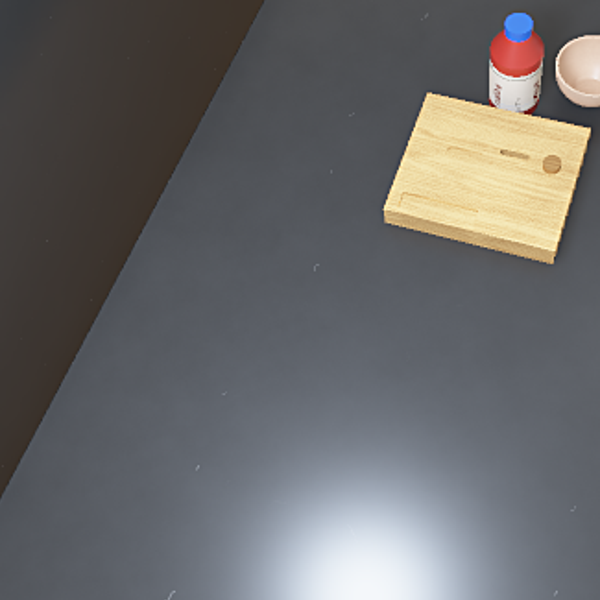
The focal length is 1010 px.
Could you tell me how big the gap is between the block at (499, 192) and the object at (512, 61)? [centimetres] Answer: 0.9 centimeters
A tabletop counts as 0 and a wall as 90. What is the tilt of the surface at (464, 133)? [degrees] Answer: 0 degrees
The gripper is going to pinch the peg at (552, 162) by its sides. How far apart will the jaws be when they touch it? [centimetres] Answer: 2.1 centimeters
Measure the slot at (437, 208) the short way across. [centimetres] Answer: 2.1 centimeters
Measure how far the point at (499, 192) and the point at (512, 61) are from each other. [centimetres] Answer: 14.5 centimeters
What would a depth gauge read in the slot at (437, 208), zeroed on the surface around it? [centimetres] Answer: 0.6 centimeters
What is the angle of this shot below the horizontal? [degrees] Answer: 62 degrees
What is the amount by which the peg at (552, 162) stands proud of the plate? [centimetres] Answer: 0.8 centimeters
